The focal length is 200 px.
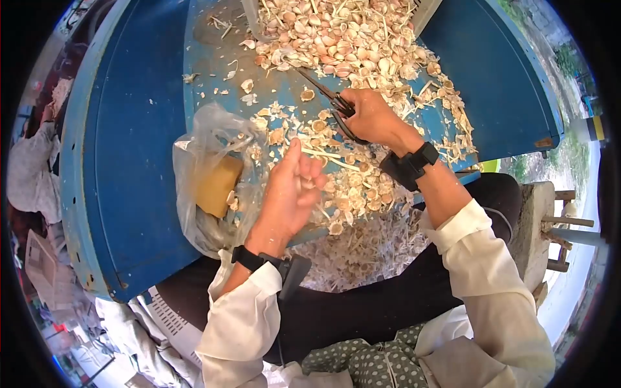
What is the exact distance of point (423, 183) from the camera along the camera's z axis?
0.235m

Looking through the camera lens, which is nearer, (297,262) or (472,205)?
(472,205)

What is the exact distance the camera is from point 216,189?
292 millimetres

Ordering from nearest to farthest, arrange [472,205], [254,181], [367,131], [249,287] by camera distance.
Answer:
[472,205], [249,287], [367,131], [254,181]

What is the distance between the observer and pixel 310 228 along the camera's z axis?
0.327 metres

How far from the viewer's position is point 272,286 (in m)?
0.229

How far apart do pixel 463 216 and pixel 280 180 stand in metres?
0.225

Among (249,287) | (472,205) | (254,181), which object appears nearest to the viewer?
(472,205)

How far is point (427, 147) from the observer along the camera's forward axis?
216mm

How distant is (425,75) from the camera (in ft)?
1.117

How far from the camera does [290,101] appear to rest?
33.6 centimetres

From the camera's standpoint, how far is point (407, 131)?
226 mm

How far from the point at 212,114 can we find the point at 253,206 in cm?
15.2

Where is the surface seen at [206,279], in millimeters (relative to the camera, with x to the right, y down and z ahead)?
(-141, 116, 226)

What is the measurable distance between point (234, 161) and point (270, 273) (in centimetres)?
18.8

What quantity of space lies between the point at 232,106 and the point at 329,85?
0.627ft

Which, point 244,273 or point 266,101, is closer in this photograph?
point 244,273

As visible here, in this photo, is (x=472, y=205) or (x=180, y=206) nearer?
(x=472, y=205)

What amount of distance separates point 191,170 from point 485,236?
0.402 metres

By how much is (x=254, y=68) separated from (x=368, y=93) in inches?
9.56

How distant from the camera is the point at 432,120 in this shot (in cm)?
34.4

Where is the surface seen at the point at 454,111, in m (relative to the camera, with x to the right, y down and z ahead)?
(0.322, -0.184, 0.329)

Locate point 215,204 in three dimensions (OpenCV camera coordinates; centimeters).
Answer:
(-15.1, 1.7, 29.0)
